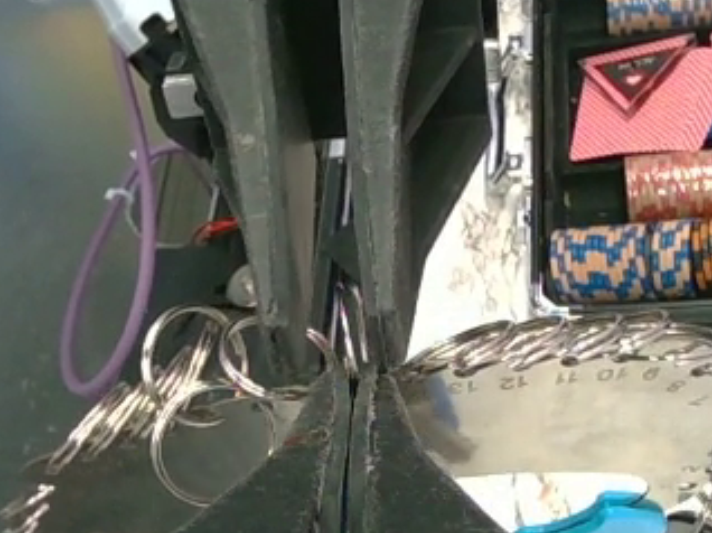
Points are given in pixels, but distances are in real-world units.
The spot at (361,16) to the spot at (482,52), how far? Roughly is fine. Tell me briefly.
They're about 0.05 m apart.
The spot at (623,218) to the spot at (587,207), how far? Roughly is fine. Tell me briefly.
They're about 0.02 m apart.
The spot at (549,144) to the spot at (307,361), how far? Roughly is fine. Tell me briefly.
They're about 0.36 m apart.
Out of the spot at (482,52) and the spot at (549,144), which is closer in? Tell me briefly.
Looks like the spot at (482,52).
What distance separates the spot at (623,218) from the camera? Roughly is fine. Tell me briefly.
It's about 0.47 m away.
